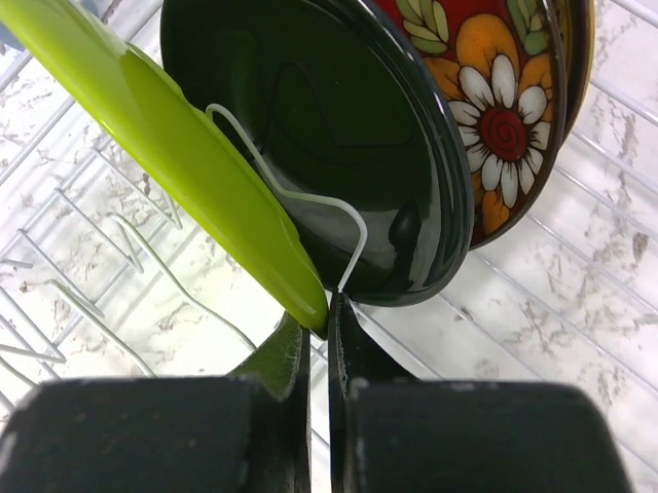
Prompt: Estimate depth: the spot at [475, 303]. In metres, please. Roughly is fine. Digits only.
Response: 0.22

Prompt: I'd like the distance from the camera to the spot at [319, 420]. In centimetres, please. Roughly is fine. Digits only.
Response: 10

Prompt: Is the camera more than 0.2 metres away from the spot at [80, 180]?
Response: Yes

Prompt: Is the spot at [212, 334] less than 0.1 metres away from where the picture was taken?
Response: No

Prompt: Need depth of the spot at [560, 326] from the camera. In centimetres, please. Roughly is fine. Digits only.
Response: 21

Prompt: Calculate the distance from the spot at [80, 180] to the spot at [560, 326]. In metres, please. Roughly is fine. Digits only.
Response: 0.30

